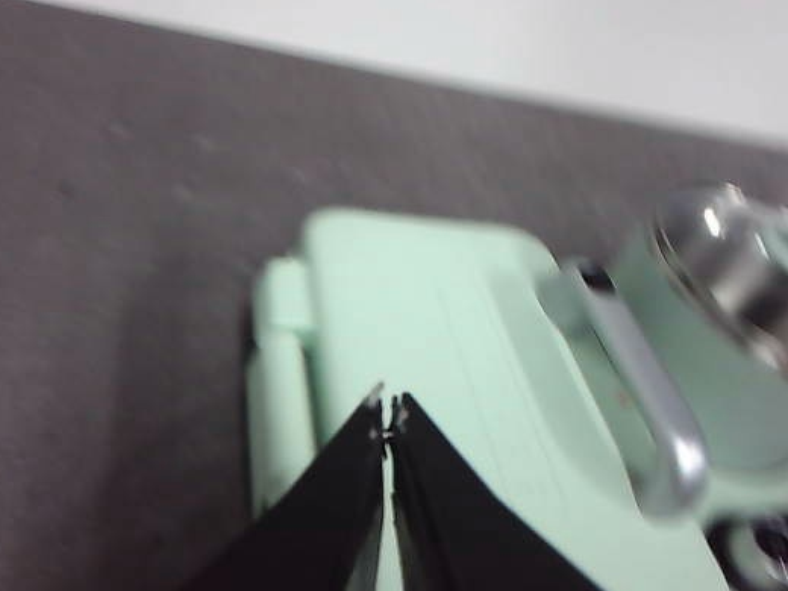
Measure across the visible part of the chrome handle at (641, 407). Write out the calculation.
Real size ≈ 13.1 cm
Endpoints: (573, 263), (688, 507)
Size in pixels = √((688 - 573)² + (507 - 263)²) = 270 px
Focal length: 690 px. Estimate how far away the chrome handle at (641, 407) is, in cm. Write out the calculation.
Distance = focal length × real size / size in pixels = 690 × 13.1 / 270 = 33.5 cm
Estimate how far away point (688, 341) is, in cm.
35.8
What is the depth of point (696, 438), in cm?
30.0
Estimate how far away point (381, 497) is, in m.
0.11
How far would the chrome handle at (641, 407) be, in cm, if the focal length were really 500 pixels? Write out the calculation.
Distance = focal length × real size / size in pixels = 500 × 13.1 / 270 = 24.3 cm
